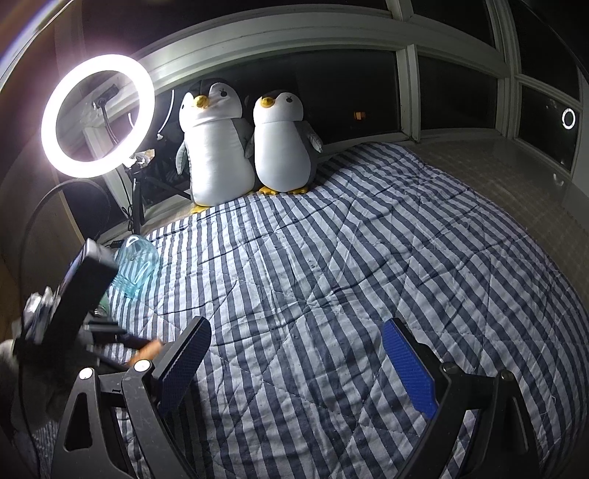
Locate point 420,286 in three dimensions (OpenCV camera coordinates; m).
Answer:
(0.148, 0.036, 0.236)

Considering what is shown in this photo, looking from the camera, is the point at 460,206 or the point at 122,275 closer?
the point at 460,206

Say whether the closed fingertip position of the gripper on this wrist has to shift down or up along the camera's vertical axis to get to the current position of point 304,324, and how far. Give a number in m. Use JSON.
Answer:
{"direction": "down", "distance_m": 0.042}

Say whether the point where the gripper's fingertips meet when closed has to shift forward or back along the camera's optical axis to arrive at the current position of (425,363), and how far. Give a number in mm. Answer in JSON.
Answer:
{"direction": "back", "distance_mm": 59}

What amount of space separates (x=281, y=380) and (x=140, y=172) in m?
0.531

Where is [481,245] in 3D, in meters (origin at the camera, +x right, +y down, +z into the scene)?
(0.241, -0.013, 0.220)

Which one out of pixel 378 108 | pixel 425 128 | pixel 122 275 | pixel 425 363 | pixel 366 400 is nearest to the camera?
pixel 425 363

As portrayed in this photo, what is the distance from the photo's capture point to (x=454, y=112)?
23.79 inches

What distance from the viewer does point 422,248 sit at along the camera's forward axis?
0.262 metres

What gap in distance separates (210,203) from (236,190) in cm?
6.8

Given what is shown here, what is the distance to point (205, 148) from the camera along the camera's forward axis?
1.383 feet

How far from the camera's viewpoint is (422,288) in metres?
0.234

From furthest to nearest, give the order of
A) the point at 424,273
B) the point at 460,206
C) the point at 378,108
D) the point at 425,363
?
1. the point at 378,108
2. the point at 460,206
3. the point at 424,273
4. the point at 425,363

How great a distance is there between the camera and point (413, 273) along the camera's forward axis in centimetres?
25.0

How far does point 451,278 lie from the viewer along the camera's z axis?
22.1cm

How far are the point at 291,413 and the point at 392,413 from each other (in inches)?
3.87

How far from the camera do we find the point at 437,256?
9.63 inches

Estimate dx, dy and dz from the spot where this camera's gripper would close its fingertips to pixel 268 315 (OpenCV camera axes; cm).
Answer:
(-3.3, 3.6, 14.0)

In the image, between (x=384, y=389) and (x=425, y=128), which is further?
(x=425, y=128)

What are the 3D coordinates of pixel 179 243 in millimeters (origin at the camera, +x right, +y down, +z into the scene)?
(-234, -24, 421)

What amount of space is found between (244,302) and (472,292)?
0.930ft

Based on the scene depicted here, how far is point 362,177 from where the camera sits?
0.407 metres

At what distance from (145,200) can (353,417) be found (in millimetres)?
713

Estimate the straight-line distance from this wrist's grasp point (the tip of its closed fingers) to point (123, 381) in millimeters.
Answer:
98

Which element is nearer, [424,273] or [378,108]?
[424,273]

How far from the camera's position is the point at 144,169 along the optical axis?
0.433 metres

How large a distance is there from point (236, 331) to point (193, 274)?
0.143 metres
